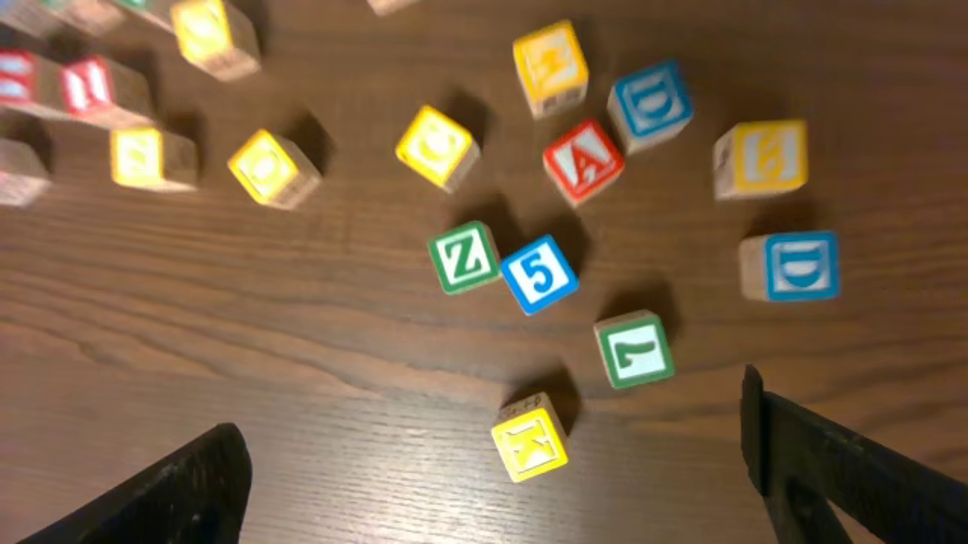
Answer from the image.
Which has fewer pixel columns between it and the image's left edge: the red-edged cube at (583, 159) or the yellow cube at (761, 150)? The red-edged cube
Measuring each object's horizontal distance from the right edge of the image, which is farther, the red-edged cube at (583, 159) or the yellow cube at (761, 150)? The red-edged cube
